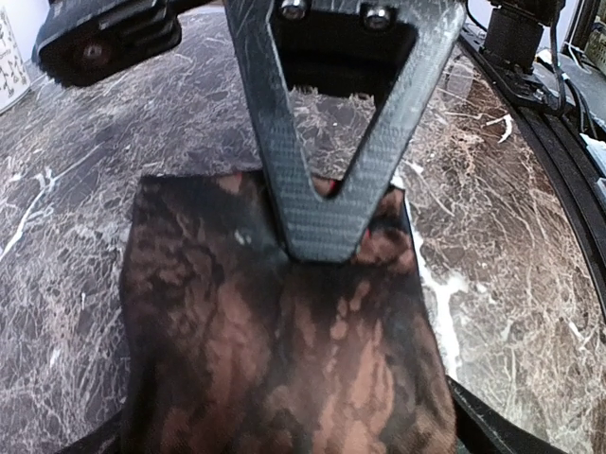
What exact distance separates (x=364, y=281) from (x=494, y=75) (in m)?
0.315

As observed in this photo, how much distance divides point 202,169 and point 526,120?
0.860 feet

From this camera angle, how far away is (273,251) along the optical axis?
0.070 meters

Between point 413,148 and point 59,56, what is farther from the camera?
point 413,148

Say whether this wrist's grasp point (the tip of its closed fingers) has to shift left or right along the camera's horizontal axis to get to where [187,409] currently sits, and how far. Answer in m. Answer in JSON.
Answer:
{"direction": "left", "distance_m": 0.021}

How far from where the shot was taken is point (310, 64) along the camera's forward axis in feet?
0.303

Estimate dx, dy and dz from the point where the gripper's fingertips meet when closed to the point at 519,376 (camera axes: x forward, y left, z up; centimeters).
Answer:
(0.6, -8.7, -0.5)

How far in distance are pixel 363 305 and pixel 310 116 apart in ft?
0.545

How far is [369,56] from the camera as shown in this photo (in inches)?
3.30

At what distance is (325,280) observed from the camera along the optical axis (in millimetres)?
67

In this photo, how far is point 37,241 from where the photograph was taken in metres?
0.141

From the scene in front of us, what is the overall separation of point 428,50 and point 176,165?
0.490 ft

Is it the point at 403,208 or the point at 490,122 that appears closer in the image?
the point at 403,208

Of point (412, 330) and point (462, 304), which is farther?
point (462, 304)

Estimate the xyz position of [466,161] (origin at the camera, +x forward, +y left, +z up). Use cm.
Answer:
(17.9, -10.6, 4.1)

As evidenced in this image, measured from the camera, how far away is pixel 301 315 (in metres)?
0.061

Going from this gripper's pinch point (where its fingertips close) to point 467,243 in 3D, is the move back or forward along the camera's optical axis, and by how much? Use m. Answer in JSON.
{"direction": "forward", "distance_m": 0.048}

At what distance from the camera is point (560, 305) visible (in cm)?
11.6

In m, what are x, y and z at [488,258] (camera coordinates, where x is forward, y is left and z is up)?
(0.135, -0.091, -0.014)

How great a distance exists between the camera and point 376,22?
2.73 inches

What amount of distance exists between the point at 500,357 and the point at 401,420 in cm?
8.1

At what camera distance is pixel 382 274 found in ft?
0.230

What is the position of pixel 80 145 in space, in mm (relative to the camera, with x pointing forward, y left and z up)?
(196, 156, 61)

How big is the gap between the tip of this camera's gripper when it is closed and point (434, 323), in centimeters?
6.0

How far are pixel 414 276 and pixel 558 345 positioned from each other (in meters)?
0.103

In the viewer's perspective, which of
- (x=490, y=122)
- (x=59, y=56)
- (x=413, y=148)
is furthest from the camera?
(x=490, y=122)

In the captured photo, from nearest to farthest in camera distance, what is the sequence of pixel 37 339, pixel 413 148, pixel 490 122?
pixel 37 339, pixel 413 148, pixel 490 122
